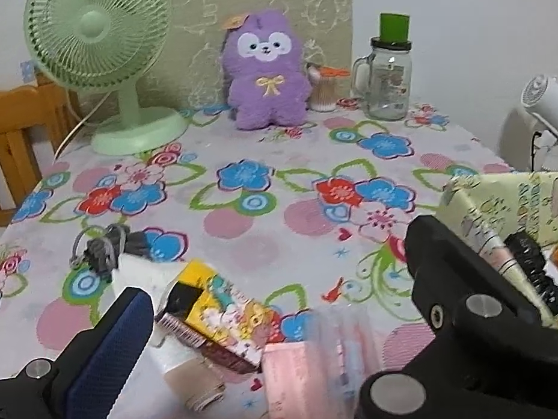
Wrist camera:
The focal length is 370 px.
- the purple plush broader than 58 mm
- Yes
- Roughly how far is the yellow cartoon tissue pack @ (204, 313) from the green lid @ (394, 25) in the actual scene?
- ~533 mm
